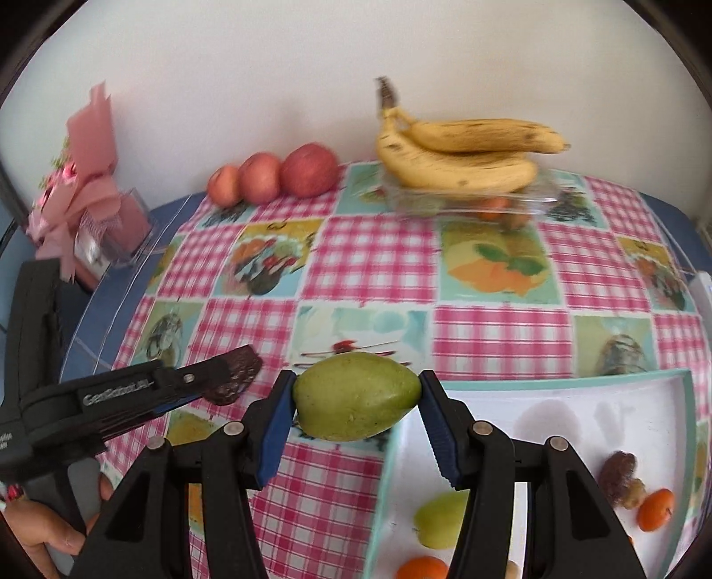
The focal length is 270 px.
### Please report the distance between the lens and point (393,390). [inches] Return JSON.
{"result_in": 3.8}

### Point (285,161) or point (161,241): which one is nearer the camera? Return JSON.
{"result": "point (285,161)"}

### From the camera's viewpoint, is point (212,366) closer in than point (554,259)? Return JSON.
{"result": true}

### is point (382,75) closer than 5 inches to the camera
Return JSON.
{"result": false}

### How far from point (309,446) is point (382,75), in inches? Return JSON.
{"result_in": 15.7}

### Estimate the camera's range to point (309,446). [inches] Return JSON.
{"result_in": 7.0}

